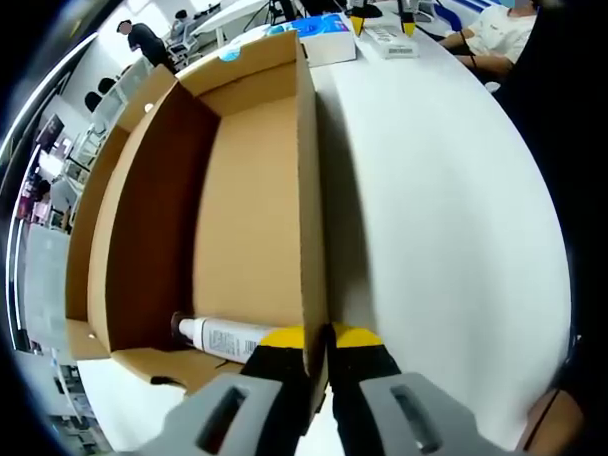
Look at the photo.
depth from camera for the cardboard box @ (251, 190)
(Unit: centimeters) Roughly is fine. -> 20 centimeters, roughly.
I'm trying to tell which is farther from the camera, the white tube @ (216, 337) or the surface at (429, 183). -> the surface at (429, 183)
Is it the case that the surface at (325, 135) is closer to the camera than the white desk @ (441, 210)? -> no
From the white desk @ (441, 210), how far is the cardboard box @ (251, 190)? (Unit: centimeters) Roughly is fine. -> roughly 17 centimeters
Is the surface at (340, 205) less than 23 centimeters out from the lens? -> yes
